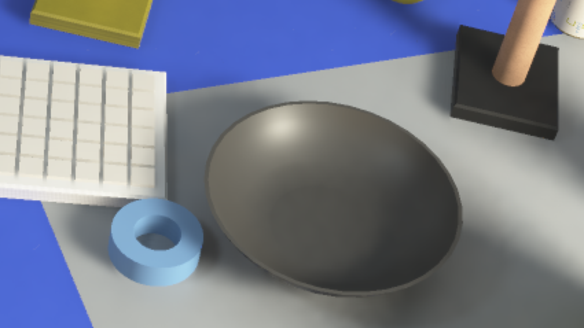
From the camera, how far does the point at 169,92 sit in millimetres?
1248

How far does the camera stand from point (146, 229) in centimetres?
114.3

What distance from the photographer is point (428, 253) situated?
3.786 feet

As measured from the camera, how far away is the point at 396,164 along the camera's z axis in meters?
1.210

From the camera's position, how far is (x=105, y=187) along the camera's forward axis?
3.772 feet

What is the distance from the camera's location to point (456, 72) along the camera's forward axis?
1.307 metres

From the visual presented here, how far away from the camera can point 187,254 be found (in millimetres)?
1115

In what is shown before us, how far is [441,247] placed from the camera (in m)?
1.149

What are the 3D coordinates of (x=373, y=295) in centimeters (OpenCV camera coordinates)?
(5.3, 8.6, 110.1)

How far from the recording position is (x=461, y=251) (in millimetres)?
1191

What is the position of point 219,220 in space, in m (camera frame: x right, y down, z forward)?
(-0.048, 0.037, 1.114)

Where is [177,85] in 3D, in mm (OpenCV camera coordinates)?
(-85, -59, 1255)
